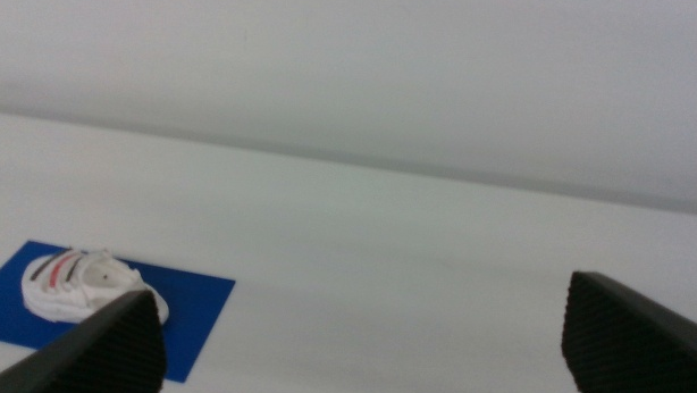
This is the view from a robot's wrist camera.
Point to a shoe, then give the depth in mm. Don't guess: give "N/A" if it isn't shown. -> [74, 282], 390 mm
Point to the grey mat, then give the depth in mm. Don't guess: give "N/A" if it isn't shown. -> N/A
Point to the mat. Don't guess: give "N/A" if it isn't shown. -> [192, 314]
